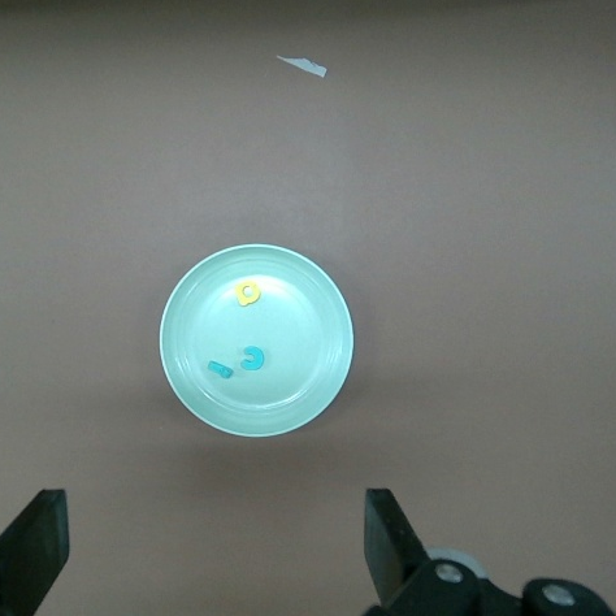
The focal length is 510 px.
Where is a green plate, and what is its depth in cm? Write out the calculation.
Pixel: (259, 296)
Edges: (160, 340), (352, 340)
Size in the image = 352 - 160 = 192 px
Actual size ~ 19.7 cm
Depth = focal length * actual size / size in the image = 510 * 19.7 / 192 = 52.3 cm
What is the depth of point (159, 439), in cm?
54.9
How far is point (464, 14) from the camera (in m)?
0.517
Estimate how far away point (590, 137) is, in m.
0.517
